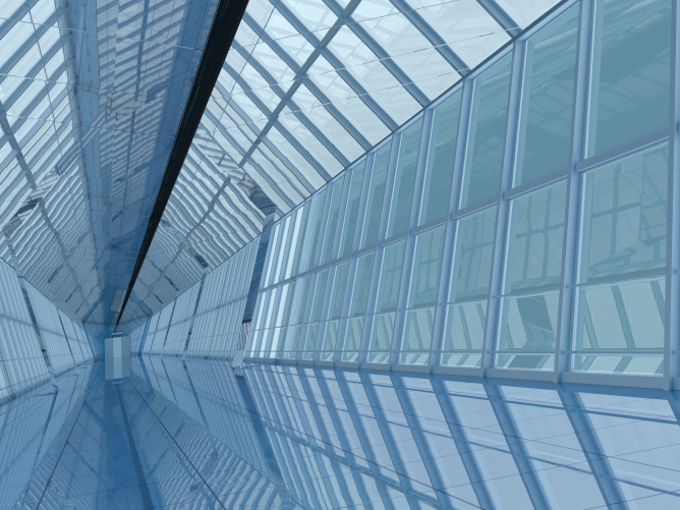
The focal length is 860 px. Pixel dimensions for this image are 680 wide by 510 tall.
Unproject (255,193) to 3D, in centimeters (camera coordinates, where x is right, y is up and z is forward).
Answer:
(-206, 149, 2127)

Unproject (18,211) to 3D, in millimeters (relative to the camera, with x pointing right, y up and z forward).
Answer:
(-7411, 1059, 20604)

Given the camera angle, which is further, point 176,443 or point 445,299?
point 445,299

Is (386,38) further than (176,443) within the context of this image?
Yes

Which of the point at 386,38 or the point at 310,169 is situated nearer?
the point at 386,38

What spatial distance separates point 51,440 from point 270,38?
5.21 metres

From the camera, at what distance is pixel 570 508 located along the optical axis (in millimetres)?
4057

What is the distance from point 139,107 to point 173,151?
2939mm

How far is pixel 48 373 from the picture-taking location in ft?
79.2

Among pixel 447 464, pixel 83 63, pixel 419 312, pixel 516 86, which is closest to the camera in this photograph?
pixel 447 464

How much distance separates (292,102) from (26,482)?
622 cm

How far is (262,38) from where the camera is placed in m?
8.40

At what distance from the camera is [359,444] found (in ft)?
22.7

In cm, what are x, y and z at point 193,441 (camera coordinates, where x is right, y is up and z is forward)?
(-131, -160, 857)

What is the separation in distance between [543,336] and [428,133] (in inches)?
789

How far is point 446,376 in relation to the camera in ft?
41.3

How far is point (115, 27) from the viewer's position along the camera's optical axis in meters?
7.97

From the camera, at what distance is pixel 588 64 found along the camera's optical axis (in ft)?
33.3

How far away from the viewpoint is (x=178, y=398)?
1519 centimetres

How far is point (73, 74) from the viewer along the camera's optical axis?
9598 millimetres

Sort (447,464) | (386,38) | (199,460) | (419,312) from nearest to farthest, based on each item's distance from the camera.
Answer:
(447,464) < (199,460) < (386,38) < (419,312)

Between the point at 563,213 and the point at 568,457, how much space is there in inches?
1304

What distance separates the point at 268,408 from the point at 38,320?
3631 cm
